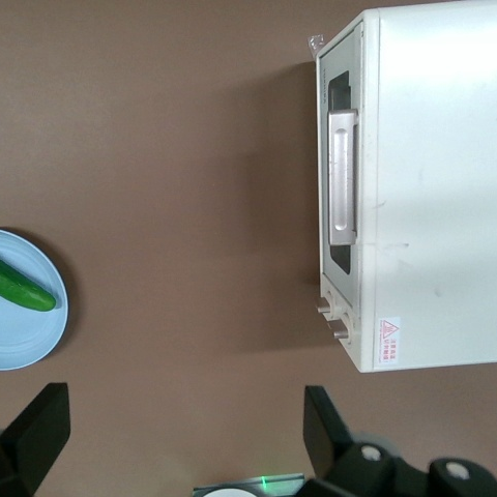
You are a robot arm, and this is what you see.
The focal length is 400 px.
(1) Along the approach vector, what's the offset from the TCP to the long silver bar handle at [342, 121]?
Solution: 24.7cm.
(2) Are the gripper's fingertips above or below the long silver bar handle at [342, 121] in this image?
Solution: Below.
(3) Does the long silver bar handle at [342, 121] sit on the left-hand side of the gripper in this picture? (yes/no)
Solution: No.
